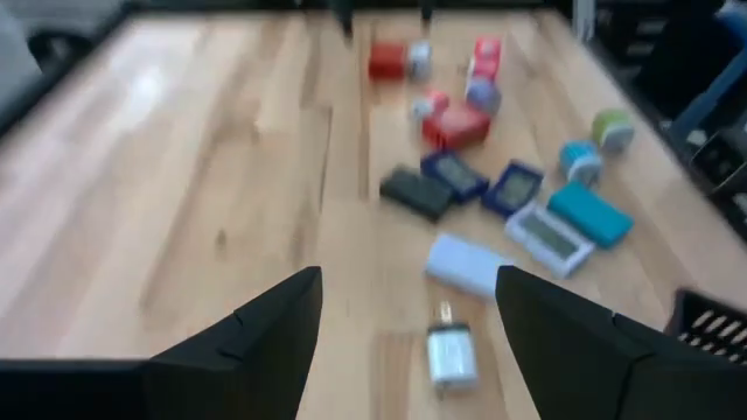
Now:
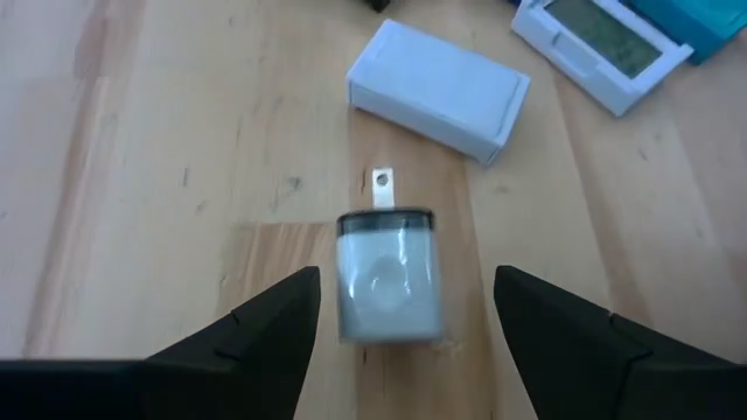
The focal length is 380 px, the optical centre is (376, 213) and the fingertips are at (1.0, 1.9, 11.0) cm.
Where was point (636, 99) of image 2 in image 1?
[568, 272]
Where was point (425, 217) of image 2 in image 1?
[466, 327]
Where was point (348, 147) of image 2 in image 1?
[425, 295]
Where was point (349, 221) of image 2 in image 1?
[436, 329]
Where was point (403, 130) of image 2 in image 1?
[452, 288]
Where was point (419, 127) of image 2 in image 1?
[461, 287]
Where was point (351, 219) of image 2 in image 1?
[437, 328]
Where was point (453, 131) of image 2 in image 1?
[477, 287]
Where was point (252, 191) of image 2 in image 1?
[381, 317]
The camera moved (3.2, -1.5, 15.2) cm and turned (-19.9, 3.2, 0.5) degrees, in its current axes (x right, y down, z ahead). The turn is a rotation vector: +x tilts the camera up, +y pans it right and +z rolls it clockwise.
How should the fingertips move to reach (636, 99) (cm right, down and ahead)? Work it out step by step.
In image 1: (568, 272)
Lens distortion: small
Without the rotation = (568, 272) rotated by (19.9, -3.2, -0.5) degrees = (543, 137)
Shift in x = 543 - 636 = -93 px
Pixels from centre = 543 - 376 = 167 px
Depth = (focal length * move right - pixels from centre * move ahead) / shift = (380 * 3.2 - 167 * 15.2) / (-93) = (1216 - 2538.4) / (-93) = -1322.4 / (-93) = 14.2 cm
Right of the camera: about 9.9 cm
Down from the camera: about -4.3 cm
Offset = (right, down, depth) - fingertips = (9.9, -4.3, 14.2) - (1.0, 1.9, 11.0) = (8.9, -6.2, 3.2) cm
Between the fingers? no
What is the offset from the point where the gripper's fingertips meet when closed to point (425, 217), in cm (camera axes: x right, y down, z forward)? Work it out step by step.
In image 1: (466, 327)
Lens distortion: small, but the point shifts too little to triangulate reliably
Depth: about 10.4 cm
Right of the camera = (x - centre x) * depth / focal length = (425 - 376) * 10.4 / 380 = 1.3 cm
Down from the camera = (y - centre y) * depth / focal length = (217 - 213) * 10.4 / 380 = 0.1 cm
Offset = (right, down, depth) - fingertips = (1.3, 0.1, 10.4) - (1.0, 1.9, 11.0) = (0.3, -1.8, -0.6) cm
Between the fingers? no
